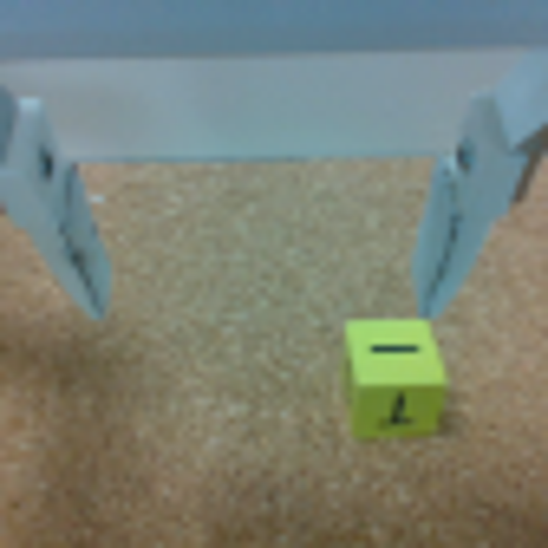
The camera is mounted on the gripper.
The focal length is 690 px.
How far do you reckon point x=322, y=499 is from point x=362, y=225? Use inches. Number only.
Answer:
6.6
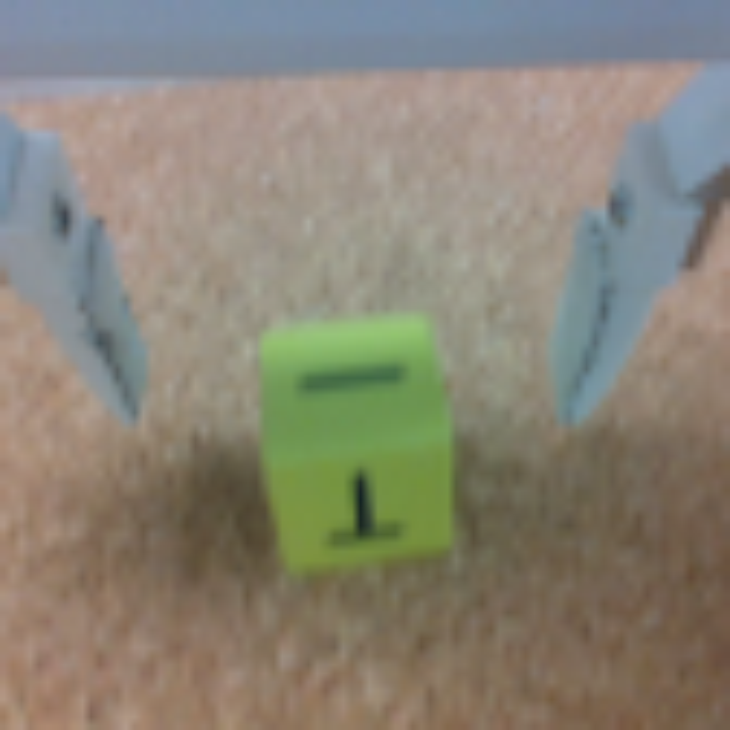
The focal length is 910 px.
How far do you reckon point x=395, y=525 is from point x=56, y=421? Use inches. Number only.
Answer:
3.5
